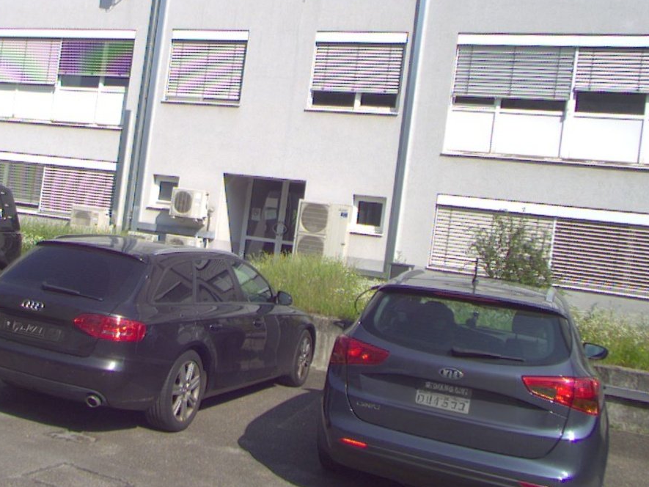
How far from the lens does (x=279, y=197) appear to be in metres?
20.3

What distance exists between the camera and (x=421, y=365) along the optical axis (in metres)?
4.44

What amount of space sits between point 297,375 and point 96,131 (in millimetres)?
10861

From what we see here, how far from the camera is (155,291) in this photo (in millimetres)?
5294

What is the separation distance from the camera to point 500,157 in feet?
47.8

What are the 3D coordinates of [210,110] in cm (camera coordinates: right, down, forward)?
(-259, -289, 1607)

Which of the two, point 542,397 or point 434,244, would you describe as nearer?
point 542,397

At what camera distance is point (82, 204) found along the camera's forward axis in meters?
16.9

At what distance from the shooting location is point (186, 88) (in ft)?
53.5

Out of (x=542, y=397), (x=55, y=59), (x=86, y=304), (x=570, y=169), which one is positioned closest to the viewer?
(x=542, y=397)

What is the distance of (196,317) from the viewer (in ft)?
19.0

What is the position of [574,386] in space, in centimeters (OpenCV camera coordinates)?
(137, 77, 439)

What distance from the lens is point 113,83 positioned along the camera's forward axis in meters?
19.0

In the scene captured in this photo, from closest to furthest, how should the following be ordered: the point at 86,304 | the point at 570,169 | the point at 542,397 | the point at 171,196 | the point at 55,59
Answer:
the point at 542,397 → the point at 86,304 → the point at 570,169 → the point at 171,196 → the point at 55,59

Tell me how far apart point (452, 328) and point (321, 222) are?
371 inches

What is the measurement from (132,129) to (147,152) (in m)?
0.73

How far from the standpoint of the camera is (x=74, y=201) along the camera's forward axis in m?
16.9

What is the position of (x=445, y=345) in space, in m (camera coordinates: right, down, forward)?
(0.68, 0.57, 4.45)

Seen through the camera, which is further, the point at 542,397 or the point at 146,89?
the point at 146,89

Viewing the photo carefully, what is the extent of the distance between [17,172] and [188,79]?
507 cm

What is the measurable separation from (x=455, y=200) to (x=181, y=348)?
1014 cm

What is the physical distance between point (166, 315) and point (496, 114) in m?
10.9

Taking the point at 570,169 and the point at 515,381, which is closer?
the point at 515,381
